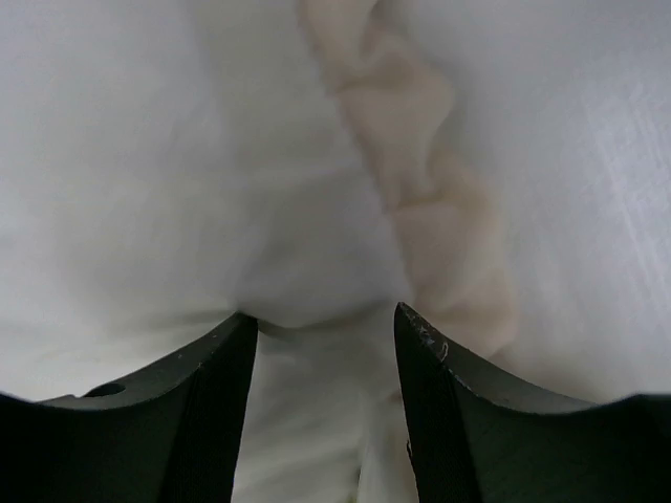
What direction, left or right, puts the gripper in line with the ruffled frill located at (419, 158)? Reply in plain English.
=> Looks like right.
How much more must the gripper move forward for its fingers to be level with the ruffled frill located at (419, 158)? Reply in plain English.
=> Close to 29 millimetres.
